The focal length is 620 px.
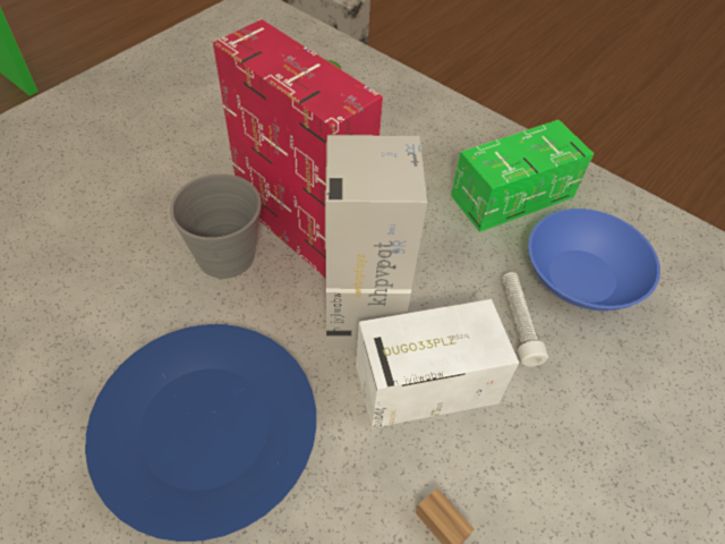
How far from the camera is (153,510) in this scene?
487 mm

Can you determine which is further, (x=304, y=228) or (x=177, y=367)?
(x=304, y=228)

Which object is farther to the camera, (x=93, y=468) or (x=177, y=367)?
(x=177, y=367)

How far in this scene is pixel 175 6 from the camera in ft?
7.496

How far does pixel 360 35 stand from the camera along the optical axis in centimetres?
172.3

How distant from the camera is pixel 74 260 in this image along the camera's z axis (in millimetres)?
648

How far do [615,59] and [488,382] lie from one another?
1.990 m

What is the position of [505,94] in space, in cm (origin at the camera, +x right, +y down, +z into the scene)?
(46.3, -57.5, 203.0)

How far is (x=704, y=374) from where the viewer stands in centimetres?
60.0

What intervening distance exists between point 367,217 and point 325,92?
0.411 ft

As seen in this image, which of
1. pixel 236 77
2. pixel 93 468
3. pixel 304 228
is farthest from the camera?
pixel 304 228

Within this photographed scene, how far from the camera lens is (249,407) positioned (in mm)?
553

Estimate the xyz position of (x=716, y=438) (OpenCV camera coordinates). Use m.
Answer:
(0.312, 0.147, 0.562)

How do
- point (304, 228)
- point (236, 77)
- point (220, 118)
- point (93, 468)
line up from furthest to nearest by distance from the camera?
point (220, 118)
point (304, 228)
point (236, 77)
point (93, 468)

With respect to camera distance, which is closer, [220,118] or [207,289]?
[207,289]

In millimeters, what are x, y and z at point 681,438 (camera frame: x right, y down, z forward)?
(281, 146, 560)

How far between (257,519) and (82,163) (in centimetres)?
48.7

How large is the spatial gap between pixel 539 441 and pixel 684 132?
67.97 inches

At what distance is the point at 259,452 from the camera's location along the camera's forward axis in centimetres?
52.8

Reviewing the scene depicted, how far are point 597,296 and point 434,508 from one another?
0.290 metres

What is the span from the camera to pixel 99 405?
0.536m

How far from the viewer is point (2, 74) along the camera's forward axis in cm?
199.4

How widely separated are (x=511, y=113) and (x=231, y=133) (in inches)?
60.00
